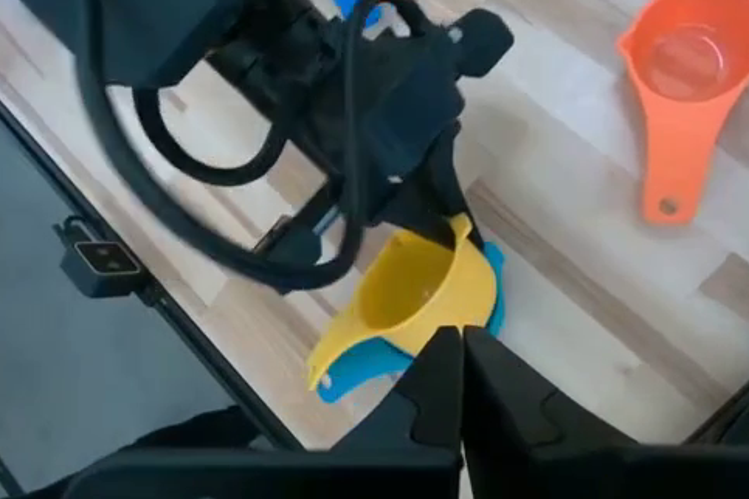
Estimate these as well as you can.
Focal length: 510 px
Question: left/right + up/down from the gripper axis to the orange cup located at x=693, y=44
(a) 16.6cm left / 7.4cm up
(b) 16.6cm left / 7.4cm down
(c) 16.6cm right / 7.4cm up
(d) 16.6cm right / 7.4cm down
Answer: (c) 16.6cm right / 7.4cm up

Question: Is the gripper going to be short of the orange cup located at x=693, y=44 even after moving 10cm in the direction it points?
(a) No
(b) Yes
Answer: (b) Yes

